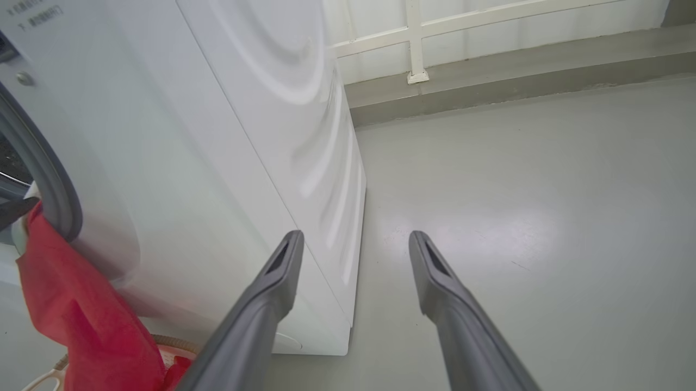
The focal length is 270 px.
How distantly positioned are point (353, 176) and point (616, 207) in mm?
509

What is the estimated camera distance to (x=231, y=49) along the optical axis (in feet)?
0.639

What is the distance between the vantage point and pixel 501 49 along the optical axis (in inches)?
39.43

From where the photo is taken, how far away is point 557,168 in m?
0.604

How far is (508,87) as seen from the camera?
2.854ft

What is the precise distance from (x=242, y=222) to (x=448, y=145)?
0.714 metres

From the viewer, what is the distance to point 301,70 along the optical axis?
32.9 centimetres

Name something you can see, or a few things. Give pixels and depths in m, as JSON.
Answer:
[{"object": "washing machine", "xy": [217, 136], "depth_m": 0.174}]

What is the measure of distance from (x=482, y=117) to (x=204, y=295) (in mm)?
889

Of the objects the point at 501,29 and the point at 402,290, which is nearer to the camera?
the point at 402,290

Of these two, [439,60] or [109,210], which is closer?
[109,210]

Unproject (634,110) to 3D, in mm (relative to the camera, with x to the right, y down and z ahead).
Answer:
(779, -232, 683)

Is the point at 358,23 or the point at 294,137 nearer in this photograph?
the point at 294,137

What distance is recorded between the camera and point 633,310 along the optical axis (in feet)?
1.176

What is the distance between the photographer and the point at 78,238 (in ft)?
0.897

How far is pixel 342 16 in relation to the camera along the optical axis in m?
0.915

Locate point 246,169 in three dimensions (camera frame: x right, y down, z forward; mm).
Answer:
(-77, -20, 201)

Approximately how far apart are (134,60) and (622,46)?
1.298m
